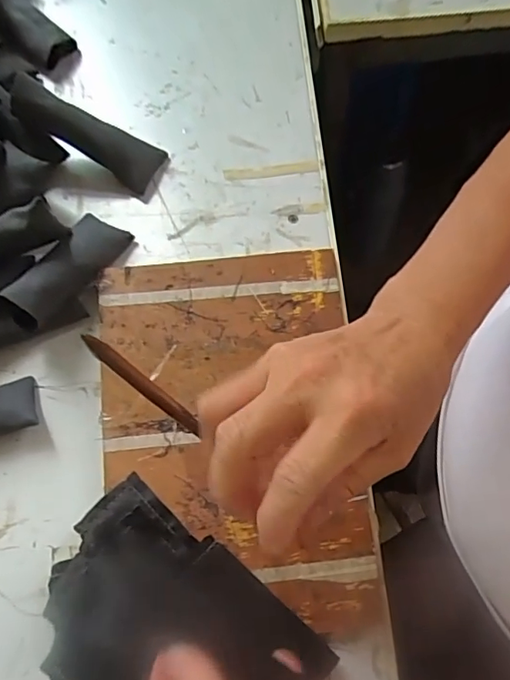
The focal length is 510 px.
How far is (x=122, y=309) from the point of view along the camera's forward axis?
0.396 metres

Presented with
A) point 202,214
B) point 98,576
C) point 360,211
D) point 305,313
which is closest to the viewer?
point 98,576

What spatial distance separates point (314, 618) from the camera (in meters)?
0.304

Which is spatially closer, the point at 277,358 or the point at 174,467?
the point at 277,358

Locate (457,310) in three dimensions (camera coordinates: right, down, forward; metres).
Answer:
(0.096, -0.012, 0.241)

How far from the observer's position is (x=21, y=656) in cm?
32.2

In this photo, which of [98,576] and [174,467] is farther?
[174,467]

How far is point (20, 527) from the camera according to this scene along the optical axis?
35.4 centimetres

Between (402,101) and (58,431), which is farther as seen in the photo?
(402,101)

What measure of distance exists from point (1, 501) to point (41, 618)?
3.41 inches

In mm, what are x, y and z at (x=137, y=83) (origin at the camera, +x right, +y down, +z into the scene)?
(-95, -206, 480)

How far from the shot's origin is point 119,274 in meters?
0.407

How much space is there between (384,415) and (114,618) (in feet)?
0.748

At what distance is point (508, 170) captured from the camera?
28.0 centimetres

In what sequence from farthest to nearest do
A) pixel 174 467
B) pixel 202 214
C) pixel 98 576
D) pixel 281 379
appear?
pixel 202 214, pixel 174 467, pixel 98 576, pixel 281 379

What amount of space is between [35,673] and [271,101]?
0.465 m

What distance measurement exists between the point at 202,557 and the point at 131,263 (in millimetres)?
228

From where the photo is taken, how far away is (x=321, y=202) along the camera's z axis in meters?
0.432

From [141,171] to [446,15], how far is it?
0.298m

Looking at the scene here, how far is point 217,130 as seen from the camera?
1.511 ft

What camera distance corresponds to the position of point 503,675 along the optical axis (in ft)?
1.378

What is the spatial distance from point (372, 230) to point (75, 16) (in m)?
0.607

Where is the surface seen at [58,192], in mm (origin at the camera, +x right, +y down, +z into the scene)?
(-154, -112, 450)
